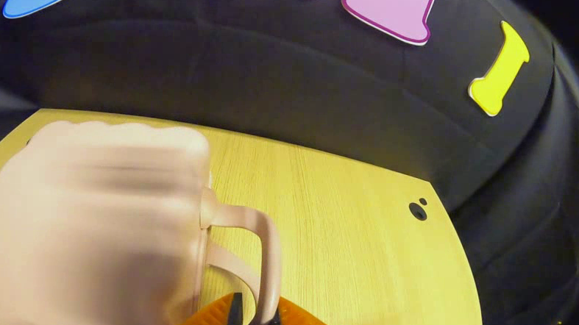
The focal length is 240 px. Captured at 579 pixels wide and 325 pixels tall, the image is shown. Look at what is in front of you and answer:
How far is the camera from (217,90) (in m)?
0.374

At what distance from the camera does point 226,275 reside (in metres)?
0.250

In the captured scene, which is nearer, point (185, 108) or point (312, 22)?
point (312, 22)

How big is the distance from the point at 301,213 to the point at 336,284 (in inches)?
5.72

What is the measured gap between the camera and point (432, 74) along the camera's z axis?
341 millimetres

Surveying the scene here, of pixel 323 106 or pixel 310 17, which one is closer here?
pixel 310 17

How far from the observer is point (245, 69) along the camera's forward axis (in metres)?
0.343

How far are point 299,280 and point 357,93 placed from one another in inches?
13.68

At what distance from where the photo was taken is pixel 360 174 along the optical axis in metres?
0.536

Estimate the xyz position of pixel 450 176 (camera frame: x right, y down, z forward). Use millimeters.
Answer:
(476, 24, 582)

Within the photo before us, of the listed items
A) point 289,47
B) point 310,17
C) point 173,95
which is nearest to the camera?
point 310,17

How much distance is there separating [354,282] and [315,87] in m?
0.354

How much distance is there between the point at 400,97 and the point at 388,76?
56 millimetres

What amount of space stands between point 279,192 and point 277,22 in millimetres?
314

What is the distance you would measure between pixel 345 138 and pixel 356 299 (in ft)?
1.132

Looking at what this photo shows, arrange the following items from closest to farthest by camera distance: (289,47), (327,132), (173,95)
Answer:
(289,47) → (173,95) → (327,132)

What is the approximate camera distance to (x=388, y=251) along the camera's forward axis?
0.377 meters

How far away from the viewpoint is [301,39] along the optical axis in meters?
0.302

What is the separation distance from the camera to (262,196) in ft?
1.294

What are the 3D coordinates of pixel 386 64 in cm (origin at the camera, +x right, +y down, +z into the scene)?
(16.0, -18.5, 33.5)

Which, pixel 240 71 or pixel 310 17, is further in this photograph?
pixel 240 71

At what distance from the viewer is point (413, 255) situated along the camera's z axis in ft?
1.260

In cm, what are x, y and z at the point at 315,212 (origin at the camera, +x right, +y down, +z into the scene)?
(4.6, 9.7, 40.0)
